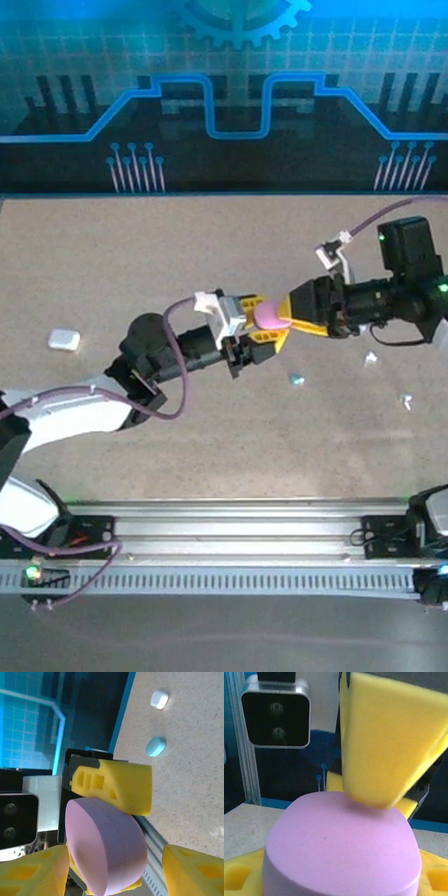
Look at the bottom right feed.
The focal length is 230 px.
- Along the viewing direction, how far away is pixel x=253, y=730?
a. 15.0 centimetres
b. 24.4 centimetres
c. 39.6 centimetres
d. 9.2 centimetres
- a
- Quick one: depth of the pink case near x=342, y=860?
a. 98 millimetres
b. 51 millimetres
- b
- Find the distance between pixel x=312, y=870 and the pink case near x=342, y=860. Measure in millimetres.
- 7 millimetres
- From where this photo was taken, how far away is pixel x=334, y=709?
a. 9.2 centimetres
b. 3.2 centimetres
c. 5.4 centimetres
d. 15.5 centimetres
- d
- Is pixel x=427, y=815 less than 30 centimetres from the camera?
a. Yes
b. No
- b
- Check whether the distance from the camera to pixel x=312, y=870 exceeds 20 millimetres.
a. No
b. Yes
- b
